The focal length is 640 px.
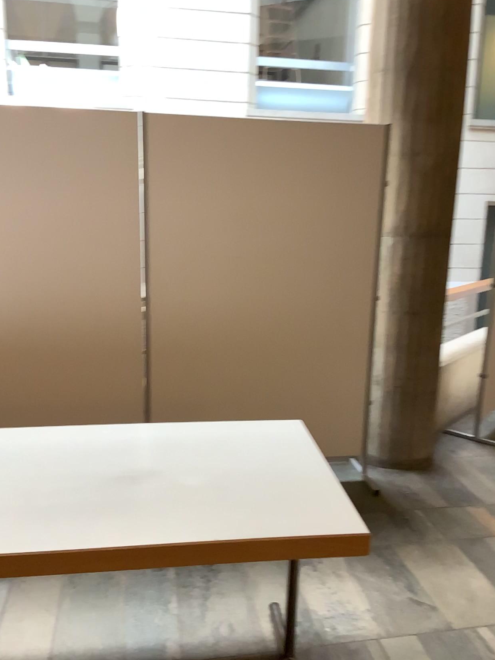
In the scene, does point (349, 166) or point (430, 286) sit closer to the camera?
point (349, 166)

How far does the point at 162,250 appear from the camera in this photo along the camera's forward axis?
10.5 feet

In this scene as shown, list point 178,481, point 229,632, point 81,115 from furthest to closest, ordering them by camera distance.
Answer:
point 81,115, point 229,632, point 178,481

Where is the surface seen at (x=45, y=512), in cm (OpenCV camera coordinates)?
(-53, 48, 171)

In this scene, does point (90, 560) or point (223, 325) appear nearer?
point (90, 560)

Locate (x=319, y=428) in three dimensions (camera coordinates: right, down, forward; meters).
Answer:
(0.40, 0.54, 3.54)

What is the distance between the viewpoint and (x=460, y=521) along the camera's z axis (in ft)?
10.4

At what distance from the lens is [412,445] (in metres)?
3.78

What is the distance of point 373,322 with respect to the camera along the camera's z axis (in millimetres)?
3552

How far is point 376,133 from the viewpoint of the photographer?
10.7 ft

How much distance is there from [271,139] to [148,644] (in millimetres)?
2292

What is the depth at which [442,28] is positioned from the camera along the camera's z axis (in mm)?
3272

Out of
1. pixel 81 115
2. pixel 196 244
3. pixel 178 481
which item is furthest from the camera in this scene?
pixel 196 244

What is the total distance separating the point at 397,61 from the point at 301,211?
0.95 m

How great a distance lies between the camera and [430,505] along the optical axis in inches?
130

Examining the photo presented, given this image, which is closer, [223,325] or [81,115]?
[81,115]

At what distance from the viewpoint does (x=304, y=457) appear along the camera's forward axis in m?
2.12

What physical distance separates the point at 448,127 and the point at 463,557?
2.17m

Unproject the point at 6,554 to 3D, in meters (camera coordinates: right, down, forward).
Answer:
(-0.57, 0.53, 1.53)

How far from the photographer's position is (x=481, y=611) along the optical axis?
247cm

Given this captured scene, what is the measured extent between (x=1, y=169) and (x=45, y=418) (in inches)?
48.8

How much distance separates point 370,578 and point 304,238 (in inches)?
65.1

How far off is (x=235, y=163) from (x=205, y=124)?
0.23 metres
